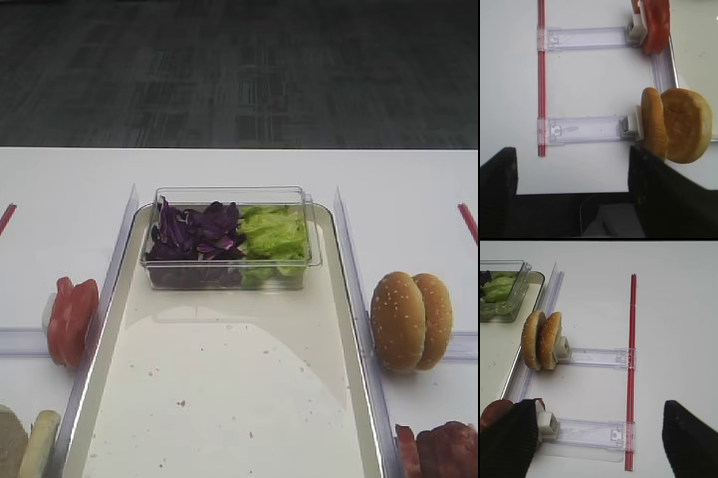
Is the plain bun halves at pixel (677, 126) still farther away than 200 millimeters along the line the tool tip is pointing? Return a boolean. false
The plain bun halves at pixel (677, 126) on the left side of the tool? Return a boolean. false
